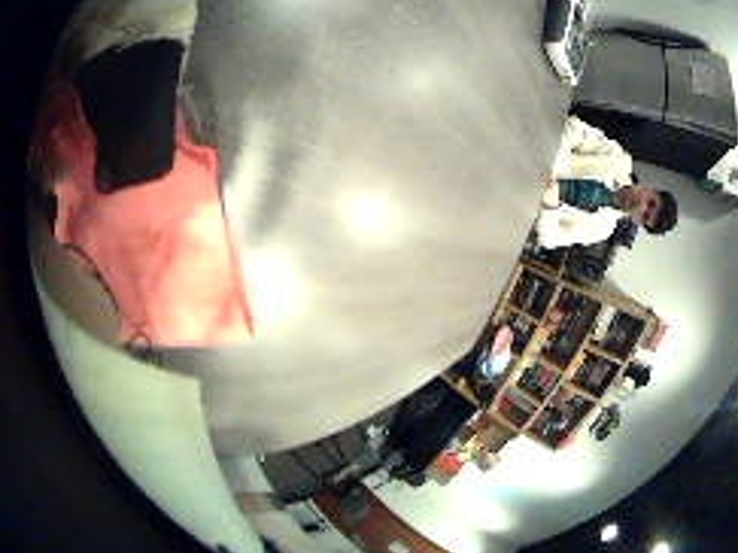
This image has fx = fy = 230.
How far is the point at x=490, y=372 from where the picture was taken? 138.0 centimetres
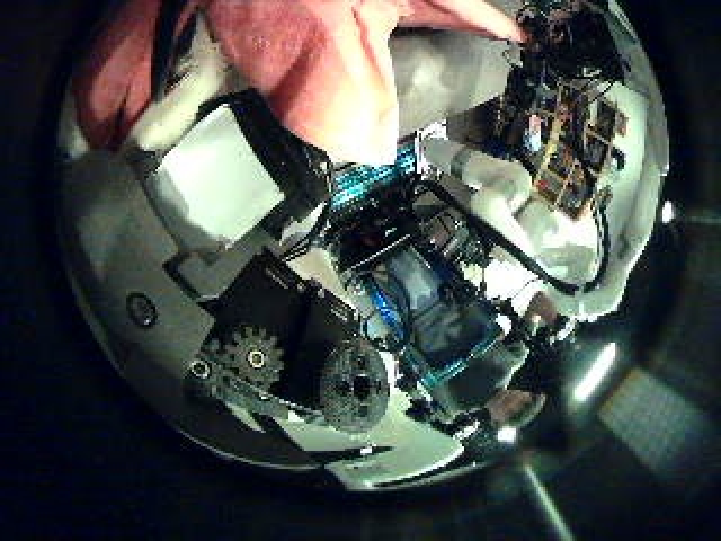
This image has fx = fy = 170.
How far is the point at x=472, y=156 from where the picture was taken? 38.3 centimetres
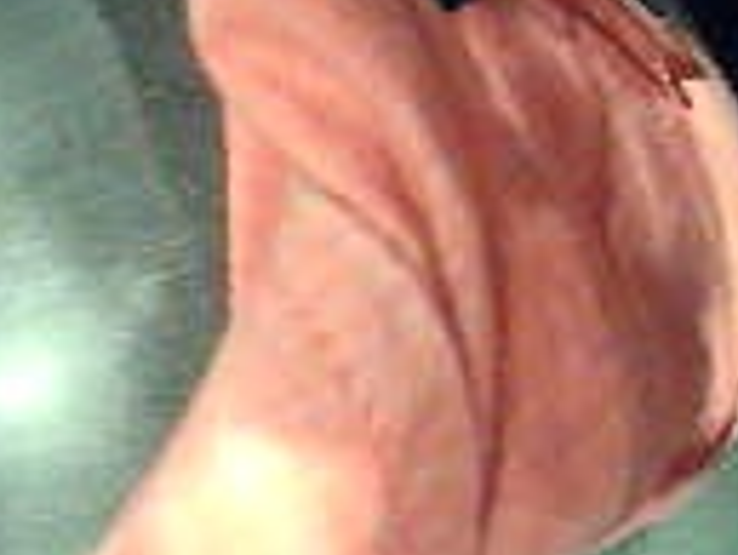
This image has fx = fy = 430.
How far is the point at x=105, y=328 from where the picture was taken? 9.6 centimetres
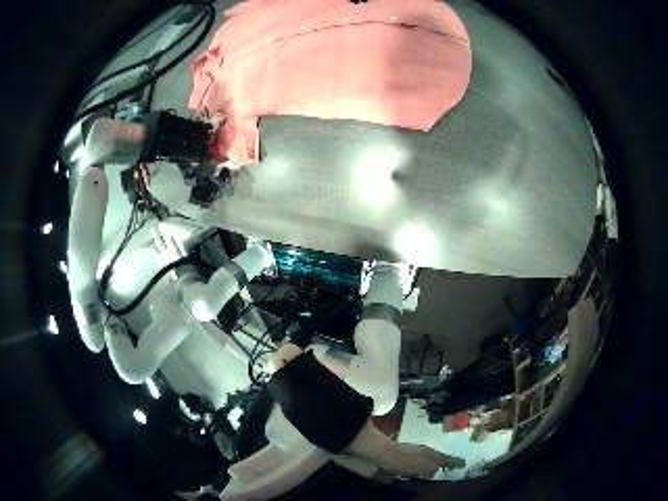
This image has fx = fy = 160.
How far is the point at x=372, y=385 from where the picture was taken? 16.9 centimetres
